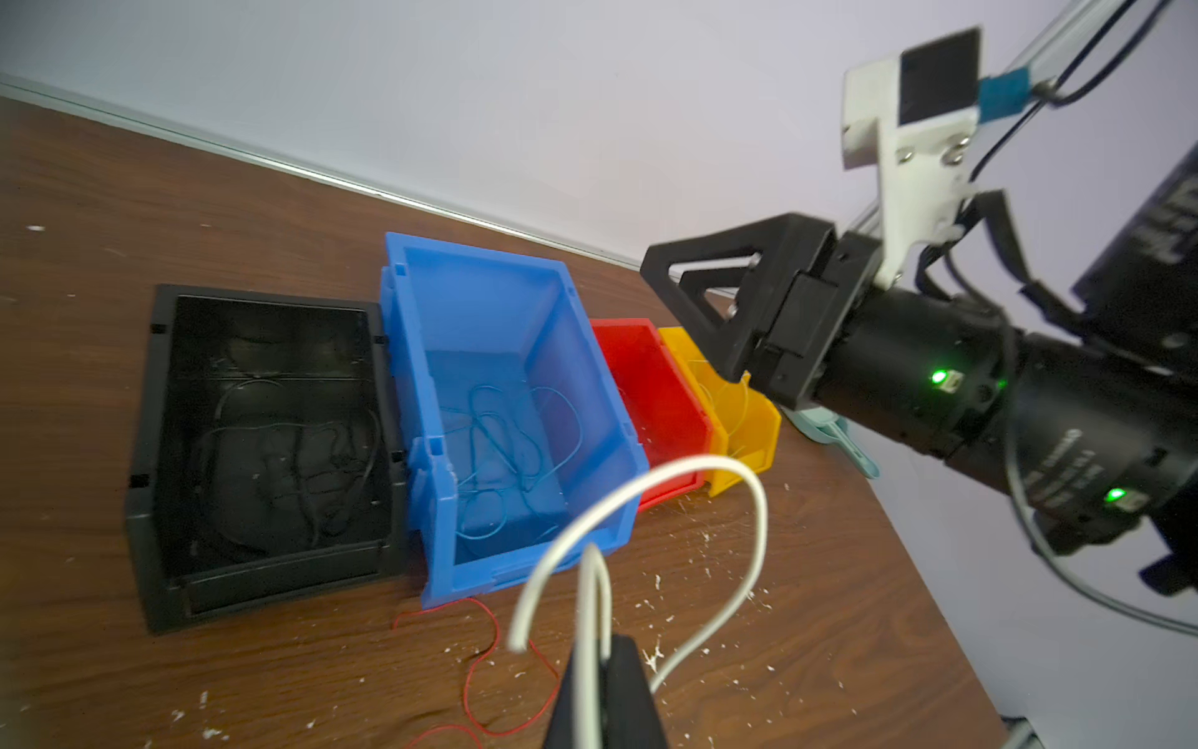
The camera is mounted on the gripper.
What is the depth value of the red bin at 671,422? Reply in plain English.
Its depth is about 46.8 centimetres.
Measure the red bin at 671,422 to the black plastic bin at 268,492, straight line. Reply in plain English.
Somewhere around 35.8 centimetres.
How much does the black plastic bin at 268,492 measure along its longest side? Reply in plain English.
Maybe 18.0 centimetres.
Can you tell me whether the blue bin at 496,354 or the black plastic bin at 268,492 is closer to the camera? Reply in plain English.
The black plastic bin is nearer.
